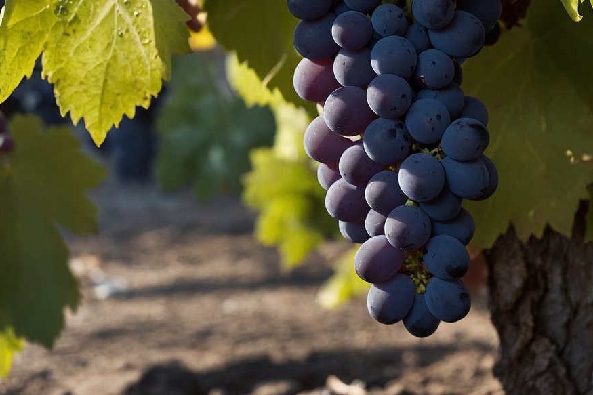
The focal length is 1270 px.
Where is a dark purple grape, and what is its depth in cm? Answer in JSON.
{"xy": [459, 36], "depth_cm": 46.7}
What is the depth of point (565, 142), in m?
0.614
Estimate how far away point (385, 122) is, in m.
0.468
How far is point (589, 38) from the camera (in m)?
0.605
